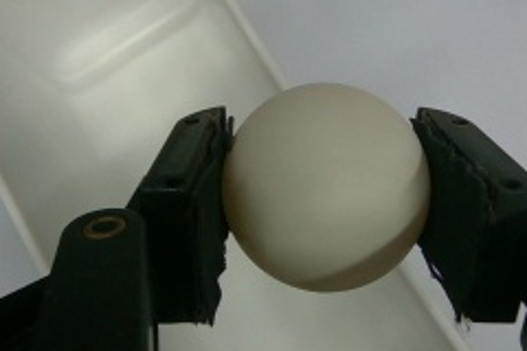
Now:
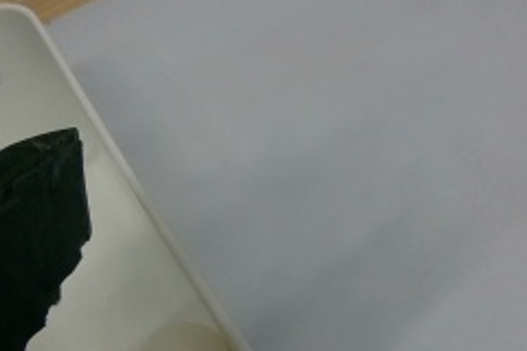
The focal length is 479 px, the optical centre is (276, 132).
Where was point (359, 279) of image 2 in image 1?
hidden
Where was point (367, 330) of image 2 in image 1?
hidden
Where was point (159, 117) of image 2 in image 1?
out of view
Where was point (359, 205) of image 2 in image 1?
[487, 81]
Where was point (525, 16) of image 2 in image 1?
out of view
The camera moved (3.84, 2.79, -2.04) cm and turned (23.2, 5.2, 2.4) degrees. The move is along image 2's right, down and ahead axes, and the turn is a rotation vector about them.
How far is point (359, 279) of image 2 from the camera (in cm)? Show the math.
Same point in image 1: hidden, so can't triangulate
Depth ≈ 23.1 cm
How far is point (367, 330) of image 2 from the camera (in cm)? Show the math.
Same point in image 1: hidden, so can't triangulate
Depth ≈ 21.8 cm
